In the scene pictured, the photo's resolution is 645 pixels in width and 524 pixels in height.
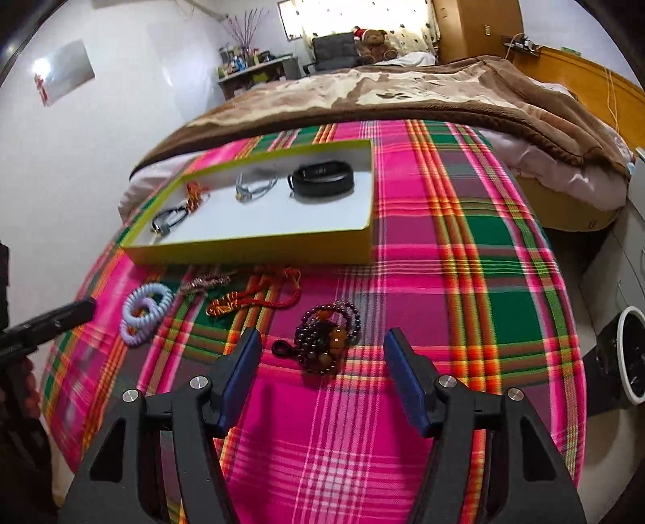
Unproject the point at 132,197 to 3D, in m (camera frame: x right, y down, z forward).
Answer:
(-0.639, -0.250, 0.640)

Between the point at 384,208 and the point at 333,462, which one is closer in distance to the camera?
the point at 333,462

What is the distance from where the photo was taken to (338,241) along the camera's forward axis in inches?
6.18

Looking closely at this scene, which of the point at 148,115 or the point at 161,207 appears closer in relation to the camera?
the point at 161,207

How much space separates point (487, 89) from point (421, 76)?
0.360 m

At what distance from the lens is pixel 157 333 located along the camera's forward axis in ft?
0.569

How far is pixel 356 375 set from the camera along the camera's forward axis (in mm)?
126

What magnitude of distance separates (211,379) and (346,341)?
8.3cm

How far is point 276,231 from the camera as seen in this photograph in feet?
0.707

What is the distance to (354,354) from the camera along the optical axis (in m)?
0.135

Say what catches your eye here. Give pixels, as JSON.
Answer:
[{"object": "slippery bead bracelet", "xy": [326, 334]}]

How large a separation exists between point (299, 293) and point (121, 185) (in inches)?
64.47

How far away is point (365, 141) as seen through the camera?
238mm

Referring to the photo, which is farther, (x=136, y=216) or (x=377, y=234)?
(x=136, y=216)

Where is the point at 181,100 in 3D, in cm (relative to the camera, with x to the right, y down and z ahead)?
(-113.9, -139.3, 143.0)

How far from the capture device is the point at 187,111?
1.538 meters

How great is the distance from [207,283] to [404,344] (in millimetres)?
153

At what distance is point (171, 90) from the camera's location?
4.272ft
